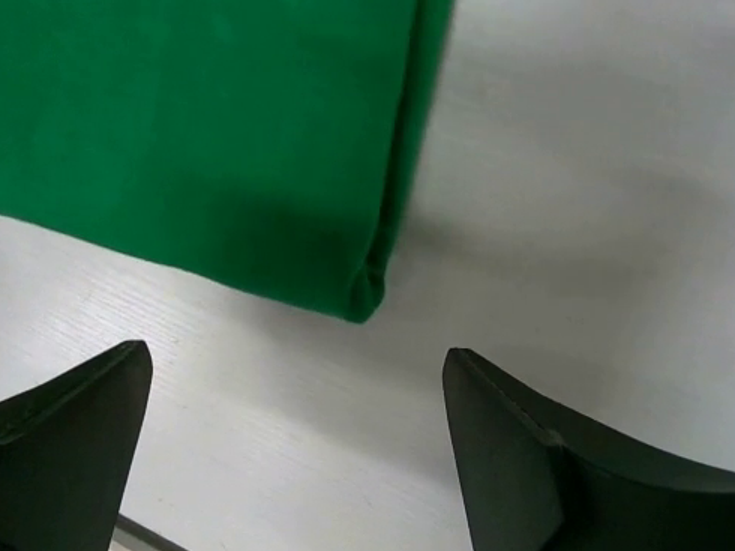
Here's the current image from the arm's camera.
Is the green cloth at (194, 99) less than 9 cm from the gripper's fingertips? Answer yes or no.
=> Yes
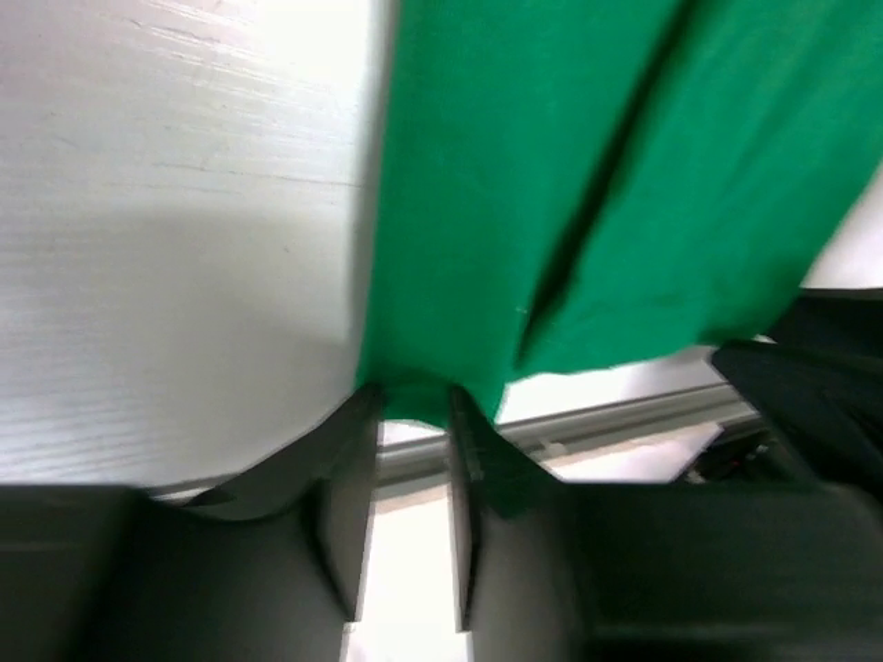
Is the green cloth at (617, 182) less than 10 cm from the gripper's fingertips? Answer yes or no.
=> Yes
